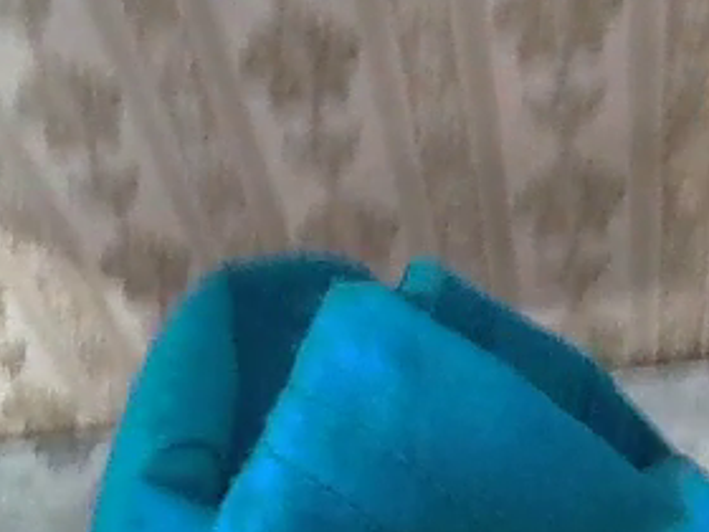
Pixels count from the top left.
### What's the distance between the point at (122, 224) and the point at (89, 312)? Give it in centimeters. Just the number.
9.2

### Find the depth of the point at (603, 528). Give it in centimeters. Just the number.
10.2

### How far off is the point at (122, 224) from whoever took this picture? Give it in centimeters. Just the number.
64.1

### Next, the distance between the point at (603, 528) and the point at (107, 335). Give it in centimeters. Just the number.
64.8

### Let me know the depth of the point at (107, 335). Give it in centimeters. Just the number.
71.5

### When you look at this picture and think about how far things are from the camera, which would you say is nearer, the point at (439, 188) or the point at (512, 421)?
point at (512, 421)

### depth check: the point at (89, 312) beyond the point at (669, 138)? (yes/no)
yes

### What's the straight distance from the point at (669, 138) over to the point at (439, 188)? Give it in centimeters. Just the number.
13.7

